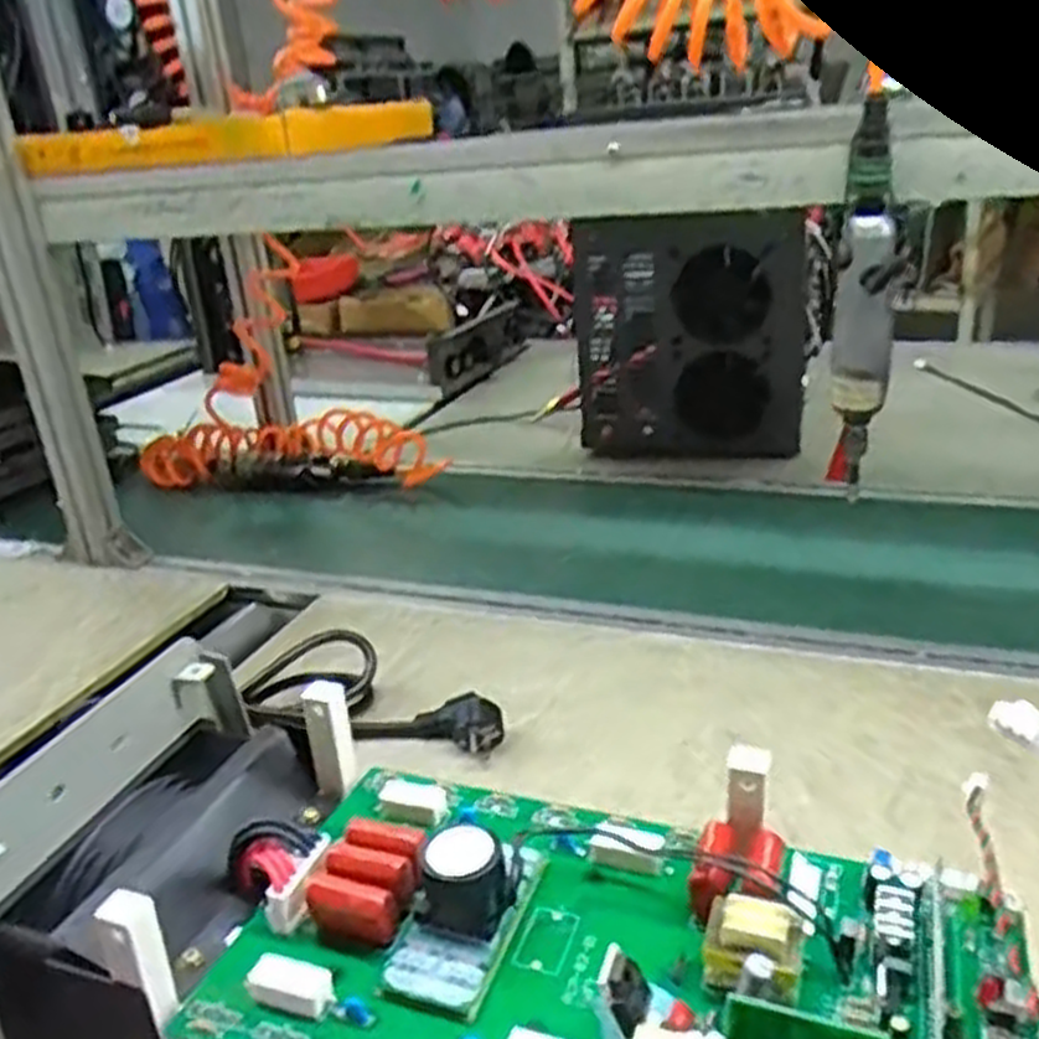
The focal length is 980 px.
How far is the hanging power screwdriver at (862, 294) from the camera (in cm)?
69.3
